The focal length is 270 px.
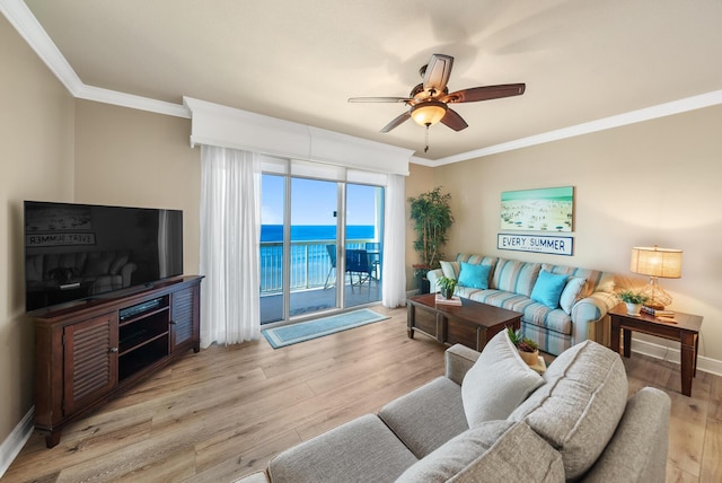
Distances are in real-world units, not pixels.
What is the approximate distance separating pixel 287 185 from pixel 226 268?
50.2 inches

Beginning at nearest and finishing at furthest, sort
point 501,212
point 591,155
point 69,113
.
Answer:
1. point 69,113
2. point 591,155
3. point 501,212

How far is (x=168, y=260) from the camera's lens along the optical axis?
2635mm

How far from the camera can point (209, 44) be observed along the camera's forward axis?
194cm

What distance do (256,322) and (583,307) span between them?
3.49 metres

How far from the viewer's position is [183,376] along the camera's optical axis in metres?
2.45

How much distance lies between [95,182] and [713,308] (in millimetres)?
5973

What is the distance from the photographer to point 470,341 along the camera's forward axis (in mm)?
2693

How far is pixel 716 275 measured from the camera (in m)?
2.57

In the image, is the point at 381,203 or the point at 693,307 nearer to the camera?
the point at 693,307

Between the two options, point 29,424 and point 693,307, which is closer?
point 29,424

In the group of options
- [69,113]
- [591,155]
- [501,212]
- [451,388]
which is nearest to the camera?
[451,388]

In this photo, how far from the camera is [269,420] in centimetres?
194

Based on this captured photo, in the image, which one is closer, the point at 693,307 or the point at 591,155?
the point at 693,307

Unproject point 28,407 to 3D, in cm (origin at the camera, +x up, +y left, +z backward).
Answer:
(-112, 223, -184)

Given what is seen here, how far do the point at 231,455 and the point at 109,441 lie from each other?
81 centimetres

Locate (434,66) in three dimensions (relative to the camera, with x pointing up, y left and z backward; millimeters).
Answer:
(1097, -462, -1711)

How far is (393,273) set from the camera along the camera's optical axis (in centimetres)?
454

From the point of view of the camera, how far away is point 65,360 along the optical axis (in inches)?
68.4

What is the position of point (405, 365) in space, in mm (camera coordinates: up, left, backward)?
(-1224, -441, -2711)

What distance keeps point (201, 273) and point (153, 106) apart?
1777 mm

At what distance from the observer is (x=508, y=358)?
1.25m

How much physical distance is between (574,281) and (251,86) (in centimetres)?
388
